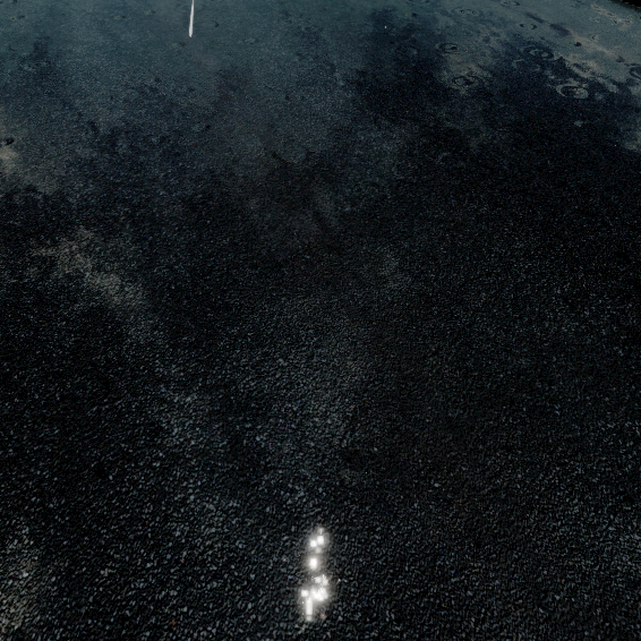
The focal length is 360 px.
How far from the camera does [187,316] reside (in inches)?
66.9

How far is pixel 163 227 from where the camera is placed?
2.05 m

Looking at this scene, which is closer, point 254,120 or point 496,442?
point 496,442

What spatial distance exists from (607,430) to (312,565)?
123 cm

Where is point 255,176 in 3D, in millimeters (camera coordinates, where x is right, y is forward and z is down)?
(-414, 2337, -915)

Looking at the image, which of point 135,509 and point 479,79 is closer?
point 135,509

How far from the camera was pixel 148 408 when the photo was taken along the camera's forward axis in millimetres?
1439

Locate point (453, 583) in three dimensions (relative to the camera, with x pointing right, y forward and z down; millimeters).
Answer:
(417, 1108, 826)

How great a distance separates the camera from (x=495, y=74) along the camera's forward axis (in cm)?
326

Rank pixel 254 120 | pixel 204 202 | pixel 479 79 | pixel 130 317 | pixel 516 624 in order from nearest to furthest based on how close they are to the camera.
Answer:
pixel 516 624, pixel 130 317, pixel 204 202, pixel 254 120, pixel 479 79

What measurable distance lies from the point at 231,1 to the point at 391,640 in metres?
5.77

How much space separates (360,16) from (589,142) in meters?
2.93

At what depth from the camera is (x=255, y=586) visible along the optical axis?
1.11 metres

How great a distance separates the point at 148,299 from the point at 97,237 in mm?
577

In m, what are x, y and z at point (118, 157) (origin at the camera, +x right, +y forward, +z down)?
(-1.33, 2.44, -1.07)

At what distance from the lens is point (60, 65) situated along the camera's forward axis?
10.7ft

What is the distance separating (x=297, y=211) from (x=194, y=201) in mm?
621

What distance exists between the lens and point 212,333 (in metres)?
1.64

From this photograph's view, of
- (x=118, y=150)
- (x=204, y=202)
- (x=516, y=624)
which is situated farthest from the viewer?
(x=118, y=150)

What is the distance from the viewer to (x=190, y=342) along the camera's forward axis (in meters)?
1.62

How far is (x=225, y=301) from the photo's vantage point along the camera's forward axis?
68.9 inches

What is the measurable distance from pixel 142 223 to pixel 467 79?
2973 millimetres

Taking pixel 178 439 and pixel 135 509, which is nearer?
pixel 135 509
